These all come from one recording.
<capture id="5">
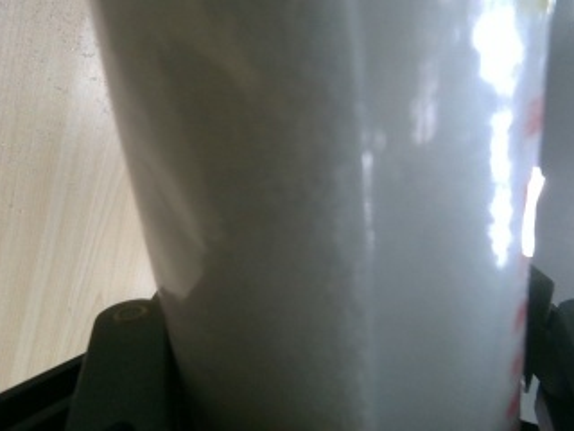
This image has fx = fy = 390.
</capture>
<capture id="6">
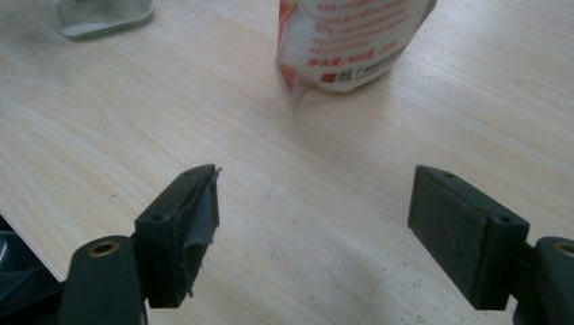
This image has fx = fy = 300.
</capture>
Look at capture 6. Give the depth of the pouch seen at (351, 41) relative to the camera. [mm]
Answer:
The scene depth at the pouch seen at (351, 41) is 142mm.
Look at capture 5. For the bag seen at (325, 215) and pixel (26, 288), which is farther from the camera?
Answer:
Comparing how far the bag seen at (325, 215) and pixel (26, 288) are from the camera, the farther is pixel (26, 288).
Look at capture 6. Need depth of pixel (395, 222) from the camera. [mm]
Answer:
The distance between the camera and pixel (395, 222) comes out to 146mm.
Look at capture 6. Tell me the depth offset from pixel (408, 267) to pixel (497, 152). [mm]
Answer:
The distance from the camera to pixel (497, 152) exceeds that to pixel (408, 267) by 35mm.
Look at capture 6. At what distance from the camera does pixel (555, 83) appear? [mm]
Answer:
Pixel (555, 83) is at a depth of 199mm.
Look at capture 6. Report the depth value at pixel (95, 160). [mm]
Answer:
Seen from the camera, pixel (95, 160) lies at a depth of 165mm.
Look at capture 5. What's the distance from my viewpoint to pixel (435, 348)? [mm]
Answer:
In camera coordinates, pixel (435, 348) has a depth of 59mm.
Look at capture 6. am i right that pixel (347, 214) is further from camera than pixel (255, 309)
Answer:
yes
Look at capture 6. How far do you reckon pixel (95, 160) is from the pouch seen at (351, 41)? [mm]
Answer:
Straight-line distance, pixel (95, 160) to the pouch seen at (351, 41): 153mm.
